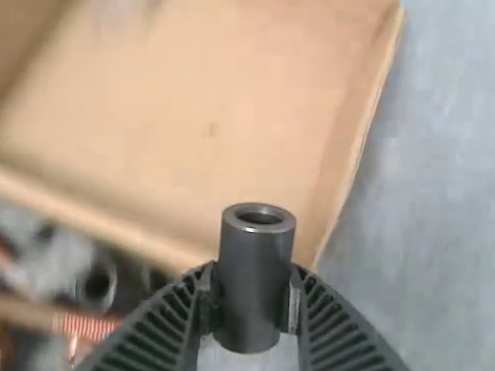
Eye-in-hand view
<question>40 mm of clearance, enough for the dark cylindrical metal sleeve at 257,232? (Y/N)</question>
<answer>Y</answer>
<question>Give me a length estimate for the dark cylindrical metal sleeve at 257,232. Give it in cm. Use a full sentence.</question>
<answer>Along its longest axis, the dark cylindrical metal sleeve at 257,232 measures 3.9 cm.</answer>
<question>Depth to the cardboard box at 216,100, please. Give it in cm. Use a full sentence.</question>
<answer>The z-distance from the camera to the cardboard box at 216,100 is 23.8 cm.</answer>
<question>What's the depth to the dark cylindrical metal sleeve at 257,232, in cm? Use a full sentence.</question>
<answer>In this image, the depth of the dark cylindrical metal sleeve at 257,232 is roughly 10.6 cm.</answer>
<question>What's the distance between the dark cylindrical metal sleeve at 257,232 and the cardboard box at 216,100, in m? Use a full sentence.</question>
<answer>The dark cylindrical metal sleeve at 257,232 and the cardboard box at 216,100 are 0.148 m apart.</answer>
